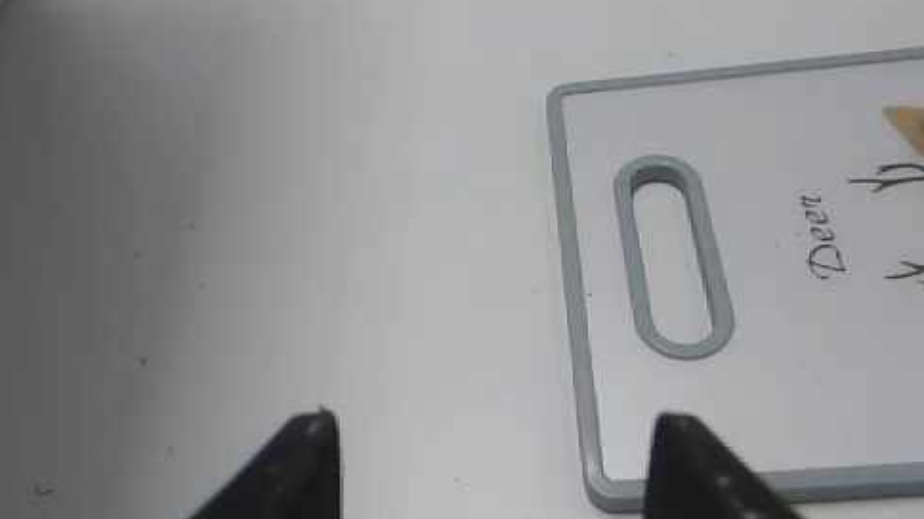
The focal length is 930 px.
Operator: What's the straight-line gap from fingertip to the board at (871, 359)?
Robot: About 28.6 centimeters.
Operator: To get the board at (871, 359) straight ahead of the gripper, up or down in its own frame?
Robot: Down.
